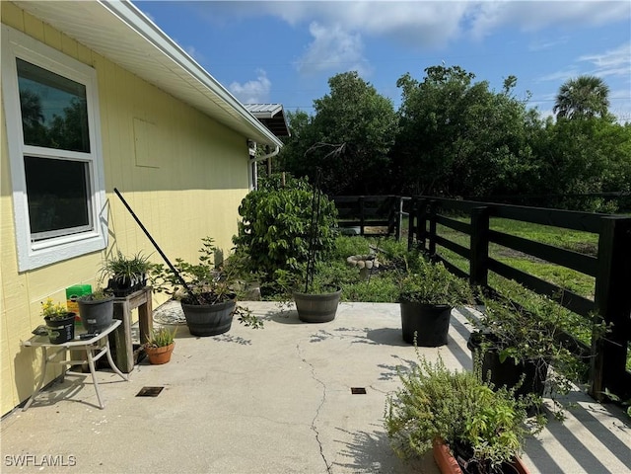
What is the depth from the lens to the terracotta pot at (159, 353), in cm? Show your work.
Opposite edges: (145, 349), (174, 349)
Actual span across the line of sight ≈ 20.7 cm
Span in pixels = 174 − 145 = 29 px
Focal length ≈ 420 px
Depth = focal length × actual span ÷ span in pixels = 420 × 20.7 ÷ 29 = 299.8 cm
